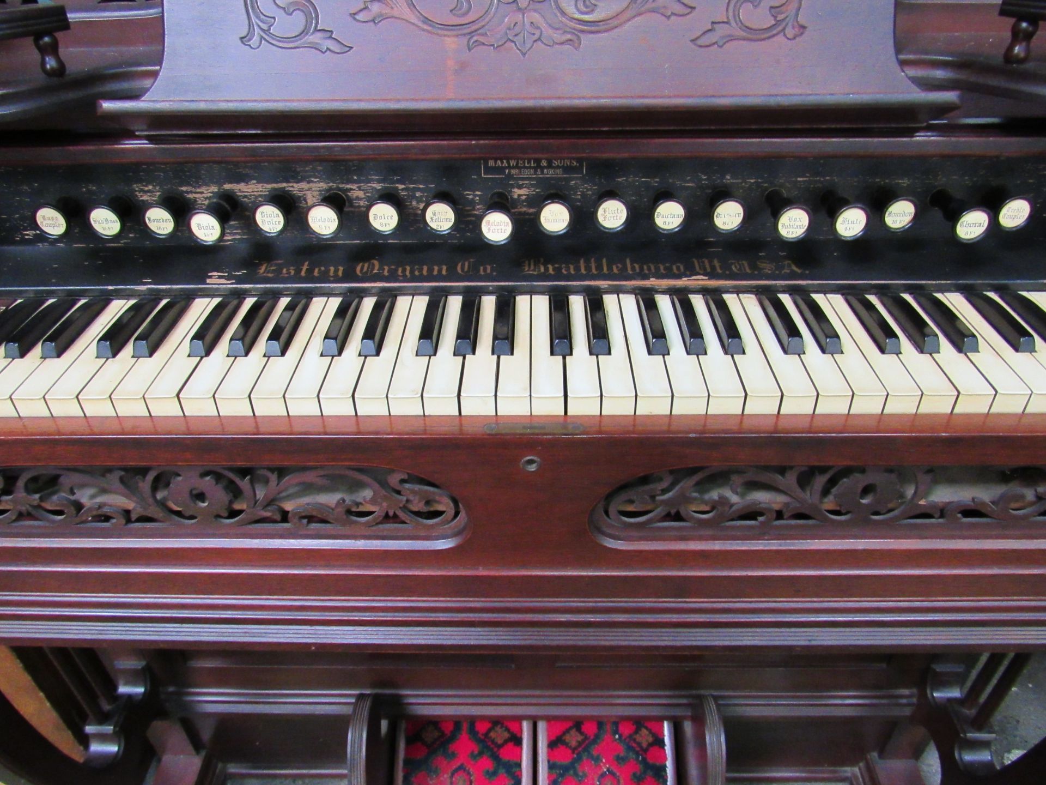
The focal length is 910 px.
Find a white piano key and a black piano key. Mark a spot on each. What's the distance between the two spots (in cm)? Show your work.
White piano key: at (779, 361), depth ~ 64.4 cm
Black piano key: at (1002, 321), depth ~ 66.5 cm
Offset across the image ~ 17.1 cm
Depth offset = 66.5 - 64.4 = 2.1 cm
Total distance = sqrt(offset across the image**2 + depth offset**2) = sqrt(17.1**2 + 2.1**2) = 17.2 cm
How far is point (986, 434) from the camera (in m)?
0.625
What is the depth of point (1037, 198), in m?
0.691
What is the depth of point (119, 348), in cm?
66.5
